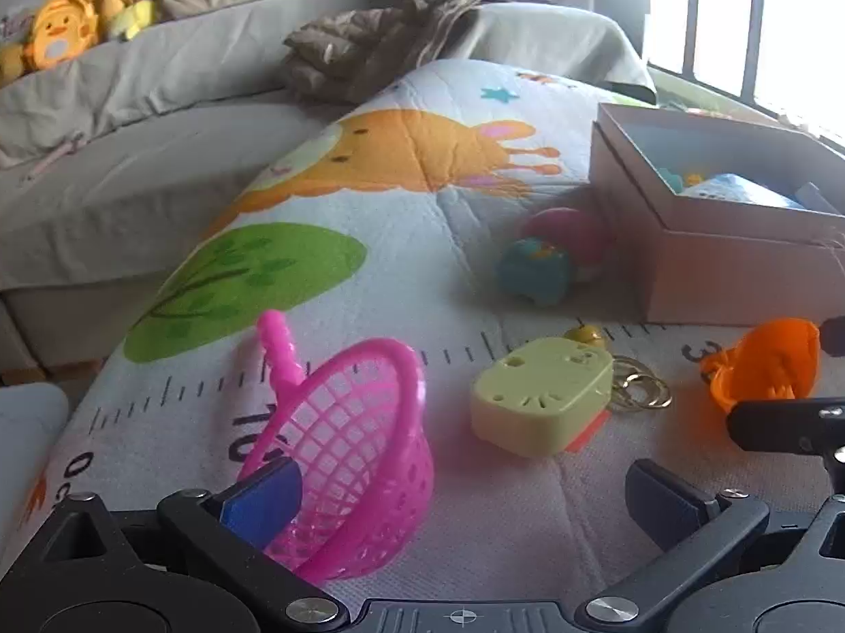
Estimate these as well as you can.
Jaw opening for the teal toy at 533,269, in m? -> 0.036 m
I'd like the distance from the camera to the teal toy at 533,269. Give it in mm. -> 245 mm
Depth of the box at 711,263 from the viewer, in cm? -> 21.6 cm
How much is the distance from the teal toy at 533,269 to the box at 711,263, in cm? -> 8.7 cm
